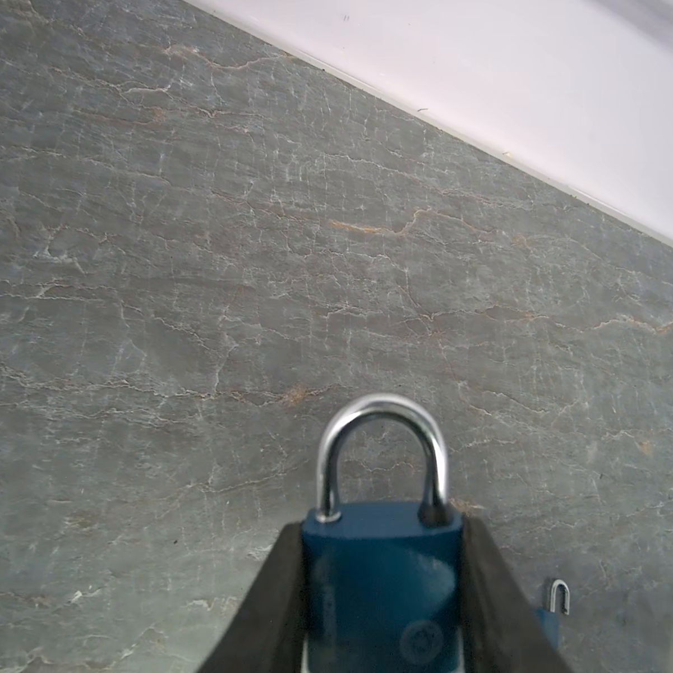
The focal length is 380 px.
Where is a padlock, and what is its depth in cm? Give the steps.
Position in the image: (380, 550)
Edges: (302, 533), (461, 533)
Apparent span = 461 − 302 = 159 px
True span ≈ 3.5 cm
Distance = focal length × true span ÷ apparent span = 380 × 3.5 ÷ 159 = 8.4 cm
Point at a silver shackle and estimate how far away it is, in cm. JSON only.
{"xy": [387, 405], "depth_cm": 8.7}
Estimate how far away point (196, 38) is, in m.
0.407
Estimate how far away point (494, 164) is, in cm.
49.6
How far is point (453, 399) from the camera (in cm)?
35.7
